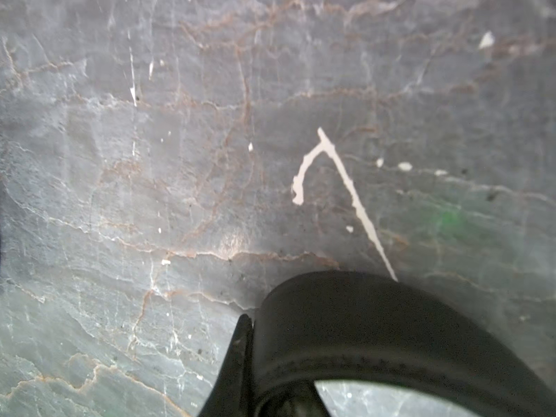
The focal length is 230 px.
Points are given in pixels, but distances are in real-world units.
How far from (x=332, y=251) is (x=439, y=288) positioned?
34mm

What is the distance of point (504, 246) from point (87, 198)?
159 millimetres

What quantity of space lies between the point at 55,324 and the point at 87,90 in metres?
0.133

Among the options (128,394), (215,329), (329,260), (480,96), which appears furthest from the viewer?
(128,394)

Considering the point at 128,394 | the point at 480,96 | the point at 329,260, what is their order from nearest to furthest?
1. the point at 480,96
2. the point at 329,260
3. the point at 128,394

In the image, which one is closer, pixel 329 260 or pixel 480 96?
pixel 480 96

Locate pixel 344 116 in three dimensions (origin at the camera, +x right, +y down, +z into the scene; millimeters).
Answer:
(20, -27, 73)

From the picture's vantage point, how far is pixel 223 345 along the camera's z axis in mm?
106

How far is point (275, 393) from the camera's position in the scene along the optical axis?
0.062 m

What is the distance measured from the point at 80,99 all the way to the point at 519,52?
5.86 inches

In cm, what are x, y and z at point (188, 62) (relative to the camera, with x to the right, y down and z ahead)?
(-3.2, -4.9, 8.0)

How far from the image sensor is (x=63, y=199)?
11.1cm

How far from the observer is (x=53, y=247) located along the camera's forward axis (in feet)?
0.399

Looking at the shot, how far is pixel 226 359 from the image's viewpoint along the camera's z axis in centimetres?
7.0

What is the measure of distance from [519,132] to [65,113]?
0.163 meters

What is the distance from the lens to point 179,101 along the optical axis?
0.277 ft

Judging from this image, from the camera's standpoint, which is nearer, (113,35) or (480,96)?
(480,96)

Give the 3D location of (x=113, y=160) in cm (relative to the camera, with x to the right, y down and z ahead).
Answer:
(-7.2, -2.0, 9.8)

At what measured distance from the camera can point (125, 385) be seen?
0.432ft

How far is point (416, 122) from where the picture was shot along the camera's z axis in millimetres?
69

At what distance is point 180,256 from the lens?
3.96 inches

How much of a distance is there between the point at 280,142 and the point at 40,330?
7.44 inches

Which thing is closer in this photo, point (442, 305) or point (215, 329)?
point (442, 305)
